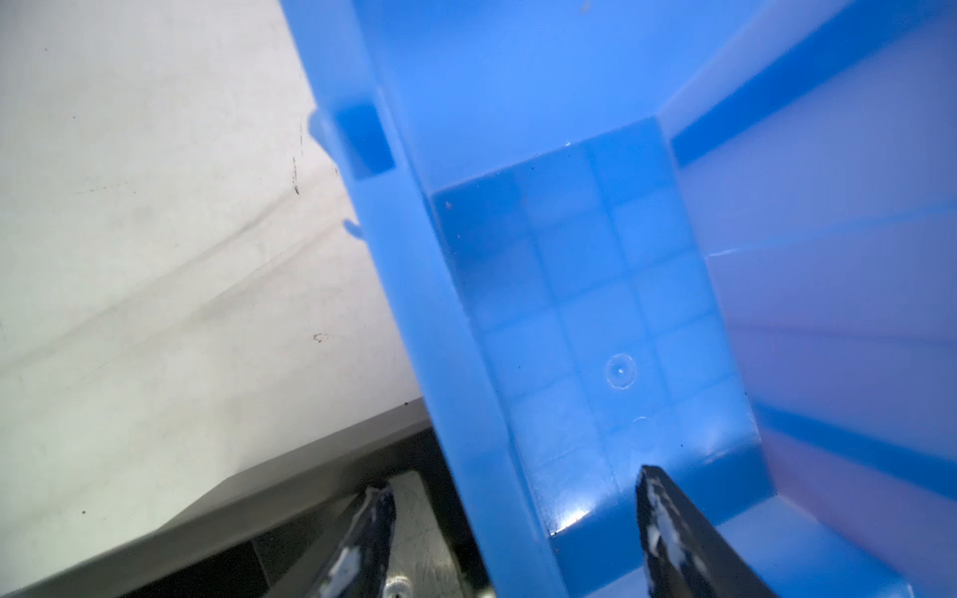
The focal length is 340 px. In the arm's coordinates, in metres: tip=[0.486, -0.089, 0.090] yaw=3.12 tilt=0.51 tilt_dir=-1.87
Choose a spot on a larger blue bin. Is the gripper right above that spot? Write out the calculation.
Larger blue bin: at (653, 190)
Spot straight below the gripper: (473, 414)
Error right in the picture ≈ 0.091 m
Error up in the picture ≈ 0.105 m
Picture right, in the arm's axes = (cos(yaw), sin(yaw)) = (cos(3.12), sin(3.12)) = (-1.000, 0.022)
Picture up, in the arm's axes = (-sin(yaw), cos(yaw)) = (-0.022, -1.000)
Move = error right × picture right + error up × picture up = 0.091 × (-1.000, 0.022) + 0.105 × (-0.022, -1.000) = (-0.093, -0.103) m
Goal = tip + move = (0.486, -0.089) + (-0.093, -0.103) = (0.393, -0.192) m
Length of the move = √((-0.093)² + (-0.103)²) = 0.139 m
Lined up (within 0.02 m)? 0.139 ≥ 0.02, so no
